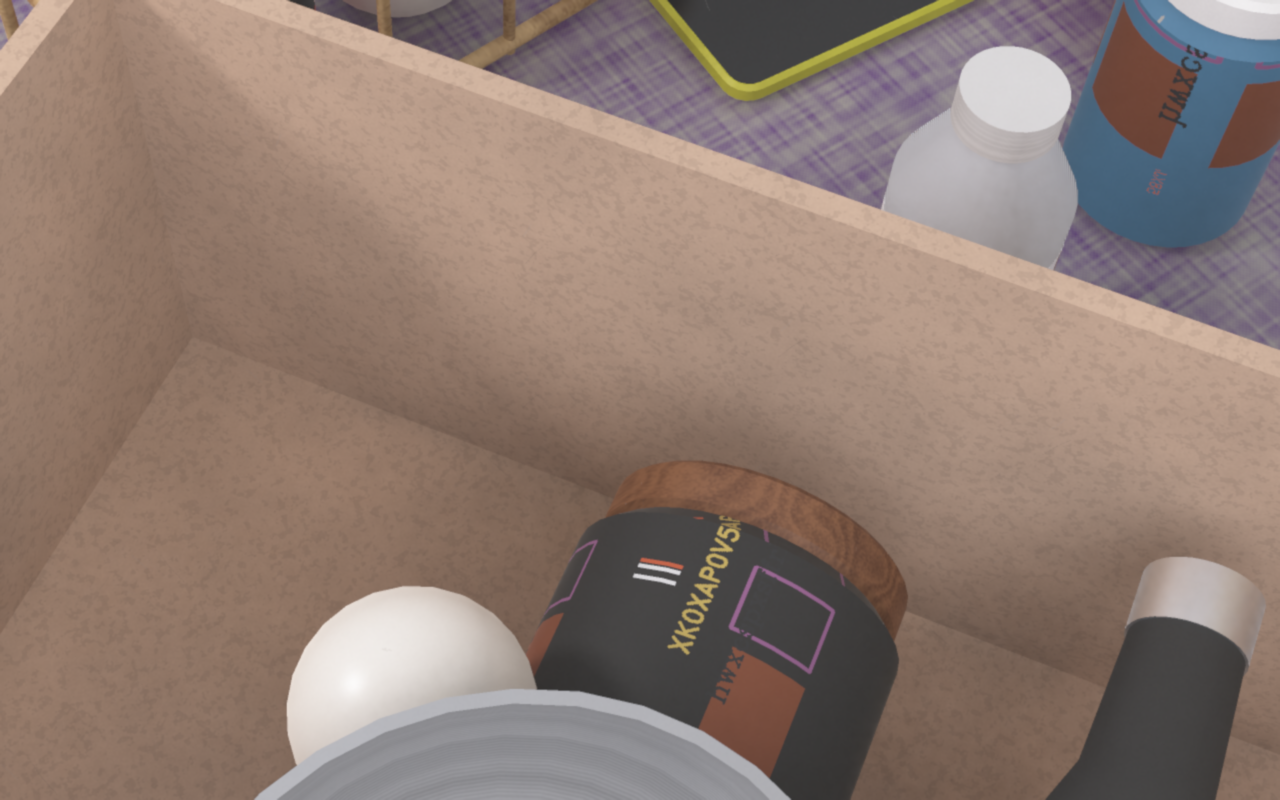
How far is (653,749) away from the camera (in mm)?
432

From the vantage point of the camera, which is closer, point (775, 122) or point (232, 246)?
point (232, 246)

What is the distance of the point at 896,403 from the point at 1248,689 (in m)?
0.138

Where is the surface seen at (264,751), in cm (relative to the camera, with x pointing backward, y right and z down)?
(-57.4, -10.6, 9.9)

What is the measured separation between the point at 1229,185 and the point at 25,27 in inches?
14.86

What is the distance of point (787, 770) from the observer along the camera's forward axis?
47.5 centimetres

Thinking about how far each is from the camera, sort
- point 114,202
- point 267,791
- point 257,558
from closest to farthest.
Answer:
point 267,791 < point 114,202 < point 257,558

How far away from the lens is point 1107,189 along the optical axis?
673 millimetres

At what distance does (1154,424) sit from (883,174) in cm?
23.1

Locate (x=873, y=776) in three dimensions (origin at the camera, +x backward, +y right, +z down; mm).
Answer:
(-580, 66, 107)

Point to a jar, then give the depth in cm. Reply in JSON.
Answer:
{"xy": [733, 619], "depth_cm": 48.3}

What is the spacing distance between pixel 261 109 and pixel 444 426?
13.5 cm

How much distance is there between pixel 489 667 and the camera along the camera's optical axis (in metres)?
0.446

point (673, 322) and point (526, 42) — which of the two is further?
point (526, 42)

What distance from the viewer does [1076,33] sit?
740 mm

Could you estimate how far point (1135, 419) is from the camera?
49.0 centimetres

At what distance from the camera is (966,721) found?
590mm

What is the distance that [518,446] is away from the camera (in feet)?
2.036
